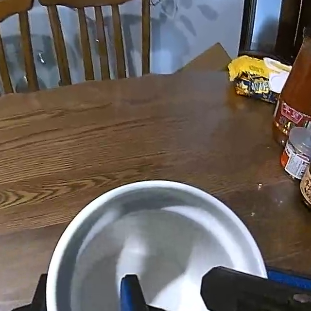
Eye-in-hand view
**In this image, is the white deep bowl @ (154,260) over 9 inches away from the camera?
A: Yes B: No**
B: No

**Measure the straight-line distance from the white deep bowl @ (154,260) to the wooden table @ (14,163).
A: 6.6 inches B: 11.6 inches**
B: 11.6 inches

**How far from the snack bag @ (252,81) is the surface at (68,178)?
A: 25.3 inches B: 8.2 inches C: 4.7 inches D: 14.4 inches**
D: 14.4 inches

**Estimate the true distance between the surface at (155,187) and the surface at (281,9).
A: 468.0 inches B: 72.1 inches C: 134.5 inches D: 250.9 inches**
C: 134.5 inches

